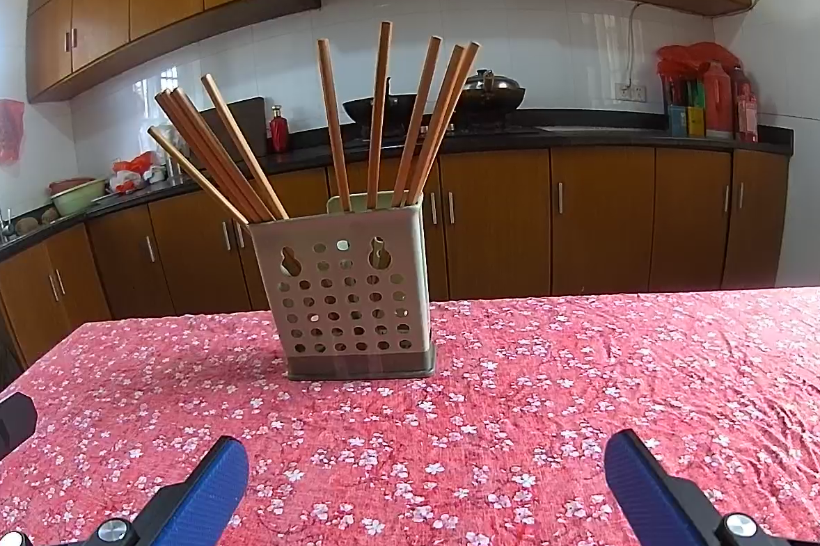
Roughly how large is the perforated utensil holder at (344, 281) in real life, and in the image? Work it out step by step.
Real span ~ 15.2 cm
Edge pixels: (333, 198), (351, 377)
Span in pixels = sqrt((351 - 333)**2 + (377 - 198)**2) = 180 px
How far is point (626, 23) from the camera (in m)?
1.57
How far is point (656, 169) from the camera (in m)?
1.34
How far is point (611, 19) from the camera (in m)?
1.57
